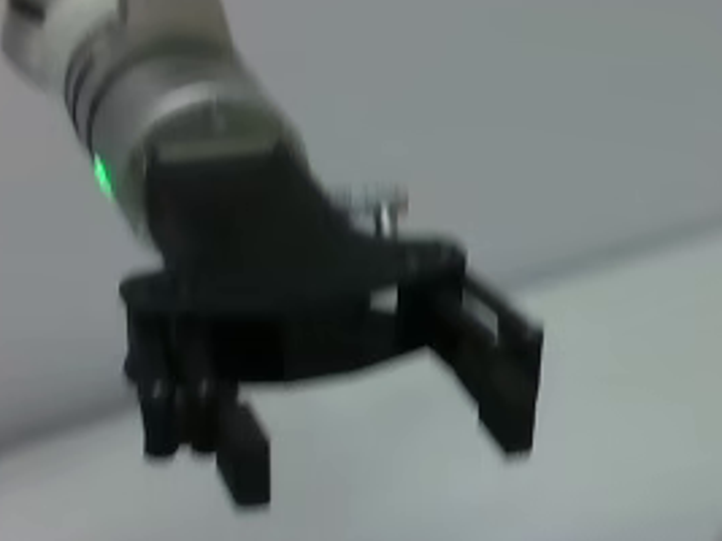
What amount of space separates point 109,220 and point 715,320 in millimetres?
323

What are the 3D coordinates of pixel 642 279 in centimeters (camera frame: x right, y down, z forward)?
(15.7, 0.5, 90.7)

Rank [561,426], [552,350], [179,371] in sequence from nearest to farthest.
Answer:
[179,371]
[561,426]
[552,350]

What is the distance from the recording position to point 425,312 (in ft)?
1.572

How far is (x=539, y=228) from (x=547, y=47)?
0.103 metres

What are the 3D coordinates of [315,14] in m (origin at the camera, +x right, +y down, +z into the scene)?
(-0.024, -0.135, 0.877)

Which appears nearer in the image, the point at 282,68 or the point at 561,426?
the point at 561,426

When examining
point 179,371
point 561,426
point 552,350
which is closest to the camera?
point 179,371

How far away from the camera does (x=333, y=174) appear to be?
2.955ft

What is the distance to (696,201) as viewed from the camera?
952 millimetres

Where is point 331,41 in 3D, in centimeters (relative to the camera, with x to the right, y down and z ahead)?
(-1.5, -12.2, 88.3)

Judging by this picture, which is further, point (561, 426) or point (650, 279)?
point (650, 279)

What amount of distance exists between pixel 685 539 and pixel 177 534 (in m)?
0.240

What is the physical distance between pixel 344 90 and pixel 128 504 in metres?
0.254

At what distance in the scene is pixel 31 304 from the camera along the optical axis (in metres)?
0.891

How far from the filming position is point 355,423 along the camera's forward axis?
0.810 m

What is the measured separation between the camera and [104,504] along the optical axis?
2.599 ft

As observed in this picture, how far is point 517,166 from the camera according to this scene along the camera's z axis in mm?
922

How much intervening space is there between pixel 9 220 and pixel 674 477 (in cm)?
39.2

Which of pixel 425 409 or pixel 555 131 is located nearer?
pixel 425 409

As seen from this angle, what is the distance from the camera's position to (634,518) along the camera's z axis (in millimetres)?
636

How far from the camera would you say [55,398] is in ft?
2.976

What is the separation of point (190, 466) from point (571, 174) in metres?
0.280
